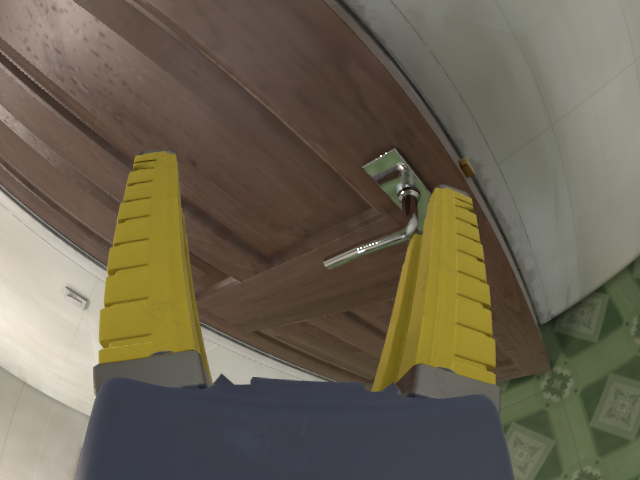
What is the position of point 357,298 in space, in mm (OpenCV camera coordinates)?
(68, 105, 532)

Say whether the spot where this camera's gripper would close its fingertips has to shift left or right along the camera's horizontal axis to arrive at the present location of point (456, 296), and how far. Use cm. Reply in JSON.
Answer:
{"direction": "right", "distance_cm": 4.9}

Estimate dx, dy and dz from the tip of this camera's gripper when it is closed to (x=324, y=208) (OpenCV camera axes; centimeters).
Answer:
(1.4, -2.0, 22.7)

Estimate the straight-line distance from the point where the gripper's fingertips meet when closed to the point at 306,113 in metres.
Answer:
0.16

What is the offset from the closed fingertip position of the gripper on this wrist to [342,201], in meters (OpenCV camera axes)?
(0.035, -0.027, 0.217)

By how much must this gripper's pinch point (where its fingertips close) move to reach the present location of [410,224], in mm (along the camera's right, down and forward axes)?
(96, 4, 138)

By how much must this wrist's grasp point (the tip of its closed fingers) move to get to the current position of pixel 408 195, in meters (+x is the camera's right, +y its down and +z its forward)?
(0.102, -0.028, 0.161)

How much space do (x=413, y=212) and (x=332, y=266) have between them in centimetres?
11.5

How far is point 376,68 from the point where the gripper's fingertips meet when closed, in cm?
15.5

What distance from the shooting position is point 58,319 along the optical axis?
2.745ft

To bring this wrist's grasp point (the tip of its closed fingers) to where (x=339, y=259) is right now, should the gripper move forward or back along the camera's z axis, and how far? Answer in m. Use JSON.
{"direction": "forward", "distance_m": 0.191}

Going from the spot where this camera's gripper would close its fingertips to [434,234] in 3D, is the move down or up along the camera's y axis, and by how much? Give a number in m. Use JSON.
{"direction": "down", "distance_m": 0.017}

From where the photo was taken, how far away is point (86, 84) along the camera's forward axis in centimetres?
25.7

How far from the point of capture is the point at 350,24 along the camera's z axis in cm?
20.3

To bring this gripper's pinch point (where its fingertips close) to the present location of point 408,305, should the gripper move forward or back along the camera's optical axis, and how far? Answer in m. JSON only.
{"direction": "back", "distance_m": 0.028}

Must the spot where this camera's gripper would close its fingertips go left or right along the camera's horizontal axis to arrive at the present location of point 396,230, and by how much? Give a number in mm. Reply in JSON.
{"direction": "right", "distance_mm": 83}

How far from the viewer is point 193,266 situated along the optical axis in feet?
1.83

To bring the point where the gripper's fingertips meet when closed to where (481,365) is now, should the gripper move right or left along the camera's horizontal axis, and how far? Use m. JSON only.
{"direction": "right", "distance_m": 0.050}
